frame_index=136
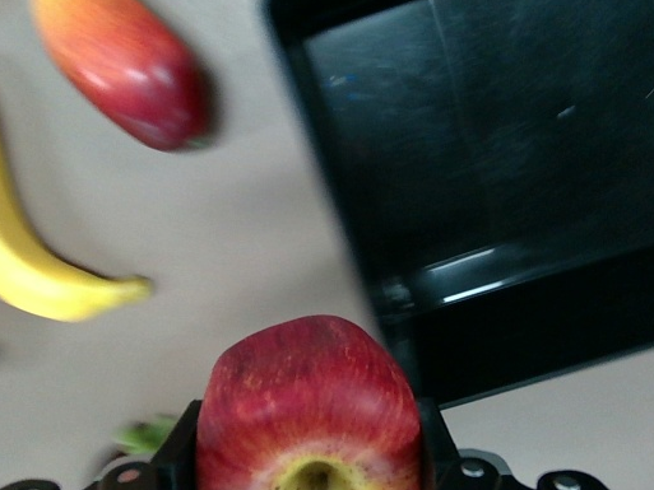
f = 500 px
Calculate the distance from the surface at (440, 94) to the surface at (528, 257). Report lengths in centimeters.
13.5 centimetres.

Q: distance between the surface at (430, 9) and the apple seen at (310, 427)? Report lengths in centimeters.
26.8 centimetres.

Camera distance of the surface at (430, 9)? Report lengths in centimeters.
30.2 centimetres.

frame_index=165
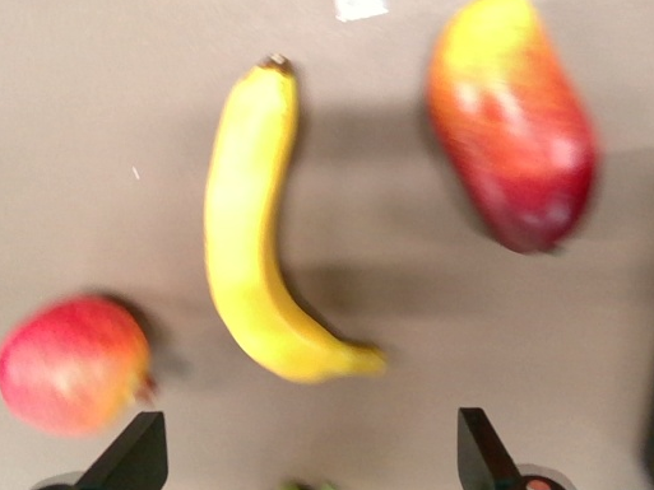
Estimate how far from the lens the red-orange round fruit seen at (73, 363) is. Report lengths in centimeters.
27.3 centimetres.

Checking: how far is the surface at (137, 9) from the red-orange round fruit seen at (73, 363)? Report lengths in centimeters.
19.1 centimetres.

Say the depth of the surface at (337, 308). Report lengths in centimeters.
30.5 centimetres.

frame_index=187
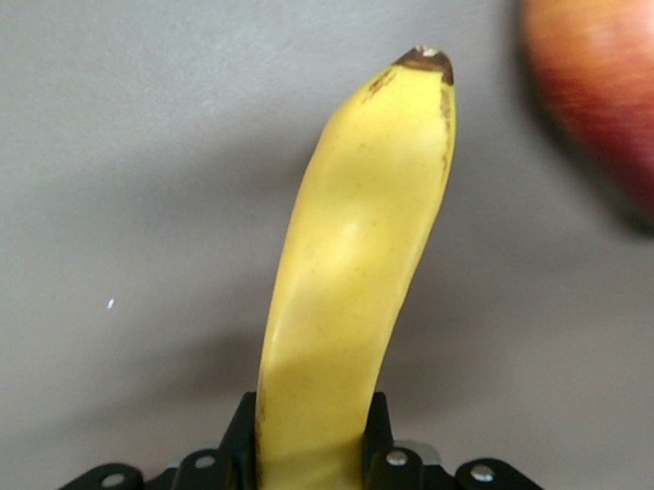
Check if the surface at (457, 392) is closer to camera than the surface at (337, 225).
Nope.

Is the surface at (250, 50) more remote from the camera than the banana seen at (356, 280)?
Yep.

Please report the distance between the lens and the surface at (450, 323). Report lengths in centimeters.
19.9 centimetres.

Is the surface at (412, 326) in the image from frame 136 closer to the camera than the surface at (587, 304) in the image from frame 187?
Nope.

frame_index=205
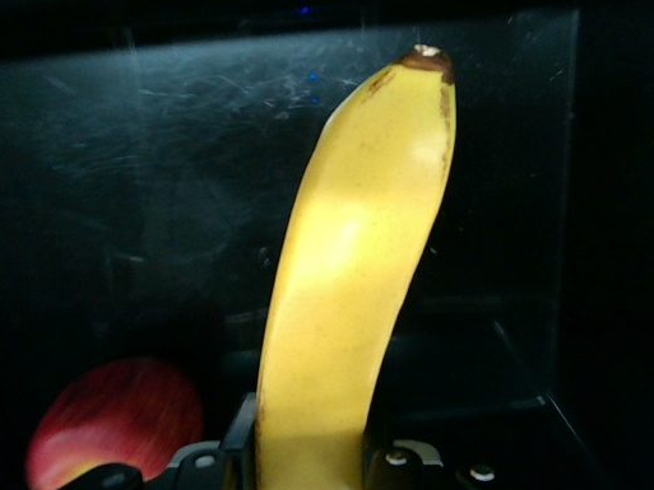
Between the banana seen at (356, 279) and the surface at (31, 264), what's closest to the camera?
The banana seen at (356, 279).

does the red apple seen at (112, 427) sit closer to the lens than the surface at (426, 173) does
Nope.

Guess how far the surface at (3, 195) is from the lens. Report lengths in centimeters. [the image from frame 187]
17.8 centimetres.

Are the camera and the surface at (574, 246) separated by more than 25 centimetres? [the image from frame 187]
Nope.

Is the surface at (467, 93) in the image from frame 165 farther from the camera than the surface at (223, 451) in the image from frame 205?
Yep.

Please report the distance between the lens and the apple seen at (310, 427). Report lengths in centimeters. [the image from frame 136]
13.1 centimetres.

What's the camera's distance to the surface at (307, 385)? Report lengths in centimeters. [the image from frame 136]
13.5 centimetres.

